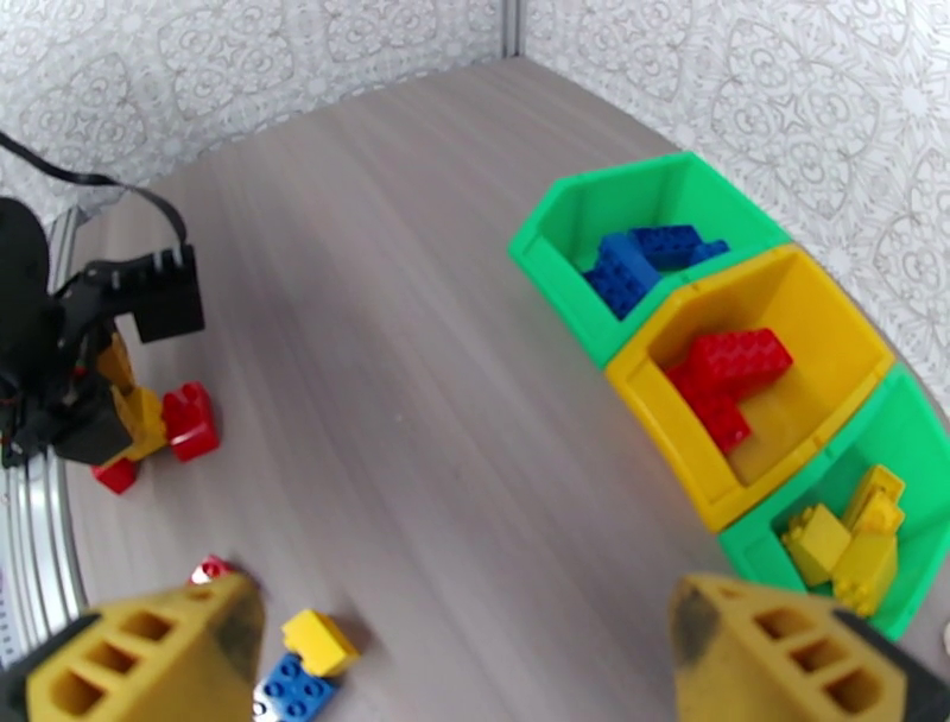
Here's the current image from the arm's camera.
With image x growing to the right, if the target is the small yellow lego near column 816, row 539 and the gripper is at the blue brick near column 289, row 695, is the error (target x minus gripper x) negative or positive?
positive
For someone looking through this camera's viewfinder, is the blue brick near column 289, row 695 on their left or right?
left
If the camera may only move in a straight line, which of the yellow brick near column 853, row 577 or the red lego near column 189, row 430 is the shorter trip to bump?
the yellow brick
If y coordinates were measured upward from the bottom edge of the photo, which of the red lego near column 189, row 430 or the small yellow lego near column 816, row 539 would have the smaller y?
the small yellow lego
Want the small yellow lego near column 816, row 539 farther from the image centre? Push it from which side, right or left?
left
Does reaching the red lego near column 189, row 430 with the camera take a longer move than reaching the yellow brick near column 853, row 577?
yes
